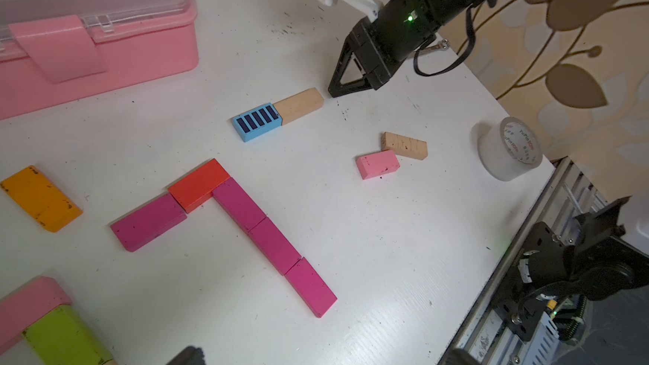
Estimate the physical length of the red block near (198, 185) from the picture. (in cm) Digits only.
5.8
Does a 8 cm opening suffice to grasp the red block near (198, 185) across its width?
yes
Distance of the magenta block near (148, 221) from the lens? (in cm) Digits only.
24.9
